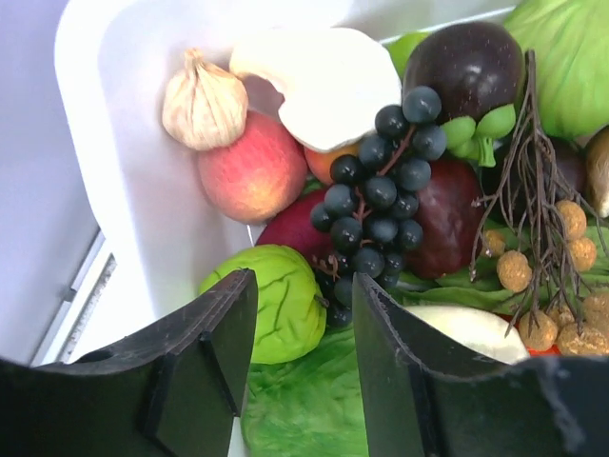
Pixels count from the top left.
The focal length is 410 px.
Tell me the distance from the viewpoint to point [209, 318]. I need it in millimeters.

about 97 mm

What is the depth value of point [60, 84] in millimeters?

about 175 mm

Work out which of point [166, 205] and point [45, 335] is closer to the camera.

point [166, 205]

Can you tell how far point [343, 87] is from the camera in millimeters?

about 223 mm

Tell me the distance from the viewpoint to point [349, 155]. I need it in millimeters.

about 227 mm

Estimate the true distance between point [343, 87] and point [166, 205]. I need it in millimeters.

about 113 mm

